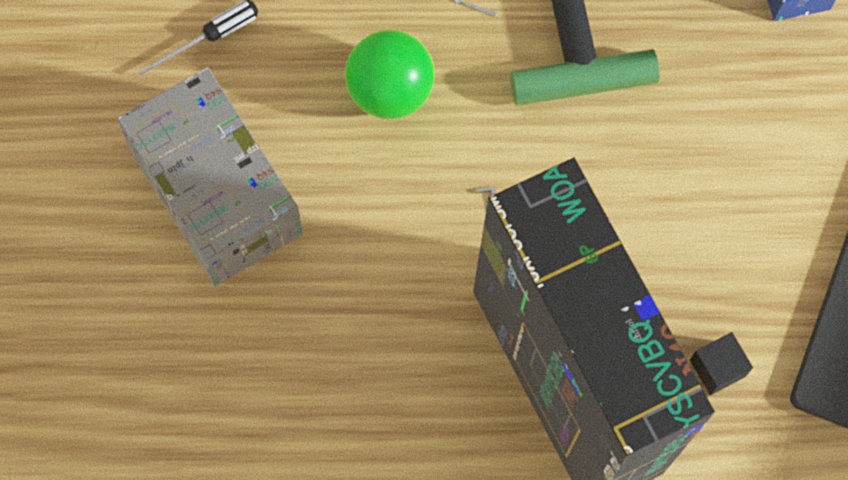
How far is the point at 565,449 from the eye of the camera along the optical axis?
124.1cm

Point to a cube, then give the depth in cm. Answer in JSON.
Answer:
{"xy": [721, 363], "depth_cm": 127.1}

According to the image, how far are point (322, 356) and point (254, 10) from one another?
0.274 meters

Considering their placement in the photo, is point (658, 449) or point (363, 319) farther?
point (363, 319)

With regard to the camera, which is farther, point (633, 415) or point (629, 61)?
point (629, 61)

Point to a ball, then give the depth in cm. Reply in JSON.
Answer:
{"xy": [389, 74], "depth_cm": 129.6}

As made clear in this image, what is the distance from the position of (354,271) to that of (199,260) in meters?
0.114

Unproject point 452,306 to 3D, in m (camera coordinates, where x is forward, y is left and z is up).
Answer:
(1.311, -0.021, -0.049)

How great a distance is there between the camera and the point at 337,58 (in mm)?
1368

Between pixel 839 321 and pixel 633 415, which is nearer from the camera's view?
pixel 633 415

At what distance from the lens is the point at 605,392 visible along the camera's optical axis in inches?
42.11

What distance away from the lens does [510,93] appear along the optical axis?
136.2 centimetres

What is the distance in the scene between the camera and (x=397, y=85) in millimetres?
1298

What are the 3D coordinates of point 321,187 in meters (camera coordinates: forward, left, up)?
(1.337, 0.077, 0.039)

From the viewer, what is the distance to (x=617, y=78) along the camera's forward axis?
52.85 inches

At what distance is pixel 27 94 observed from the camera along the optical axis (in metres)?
1.355

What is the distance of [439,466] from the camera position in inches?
50.22

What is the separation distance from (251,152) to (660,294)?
318 millimetres

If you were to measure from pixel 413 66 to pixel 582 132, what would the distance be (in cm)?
14.6
